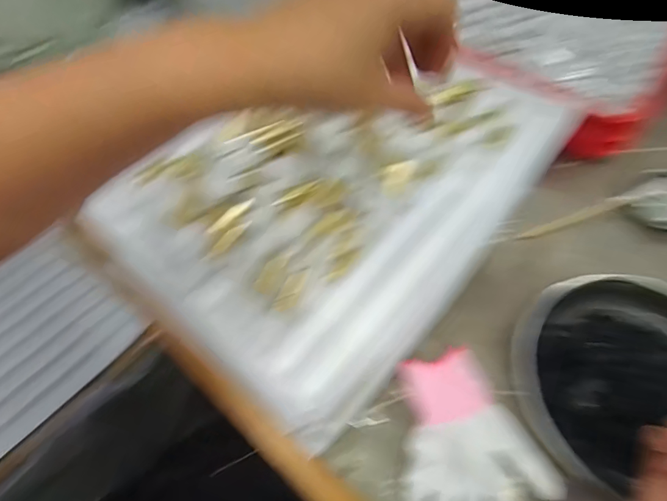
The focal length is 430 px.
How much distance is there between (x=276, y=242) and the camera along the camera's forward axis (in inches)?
14.58

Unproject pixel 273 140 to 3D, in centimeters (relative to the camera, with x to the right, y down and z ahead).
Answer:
(-5.7, -10.2, 39.6)

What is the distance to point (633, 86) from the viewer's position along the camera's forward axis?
0.49 m

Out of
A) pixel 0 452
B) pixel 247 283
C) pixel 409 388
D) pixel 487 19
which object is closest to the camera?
pixel 247 283

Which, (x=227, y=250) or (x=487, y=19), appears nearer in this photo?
(x=227, y=250)

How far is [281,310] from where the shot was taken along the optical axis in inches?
13.70

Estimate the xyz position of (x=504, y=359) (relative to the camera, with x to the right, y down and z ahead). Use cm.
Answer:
(16.3, 10.4, 41.2)

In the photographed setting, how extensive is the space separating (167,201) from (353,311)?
0.640 ft

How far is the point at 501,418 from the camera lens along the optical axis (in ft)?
1.25

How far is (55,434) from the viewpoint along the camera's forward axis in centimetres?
61.2

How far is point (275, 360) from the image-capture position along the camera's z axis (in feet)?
1.12

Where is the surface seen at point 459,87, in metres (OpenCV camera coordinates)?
(0.134, -0.174, 0.458)

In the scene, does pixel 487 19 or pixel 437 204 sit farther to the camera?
pixel 487 19

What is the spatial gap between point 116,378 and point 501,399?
0.55 meters

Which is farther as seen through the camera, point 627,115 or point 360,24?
point 627,115

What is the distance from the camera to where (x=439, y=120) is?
17.52 inches

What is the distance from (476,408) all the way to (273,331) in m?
0.20

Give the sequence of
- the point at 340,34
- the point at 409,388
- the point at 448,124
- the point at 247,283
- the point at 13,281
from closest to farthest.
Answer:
the point at 340,34 < the point at 247,283 < the point at 409,388 < the point at 448,124 < the point at 13,281

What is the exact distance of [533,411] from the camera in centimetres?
37.8

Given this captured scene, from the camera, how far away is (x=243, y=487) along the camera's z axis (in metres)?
0.42

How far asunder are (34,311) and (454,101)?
2.340 feet

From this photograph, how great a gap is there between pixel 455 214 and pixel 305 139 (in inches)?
6.21

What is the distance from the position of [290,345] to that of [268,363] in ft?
0.08
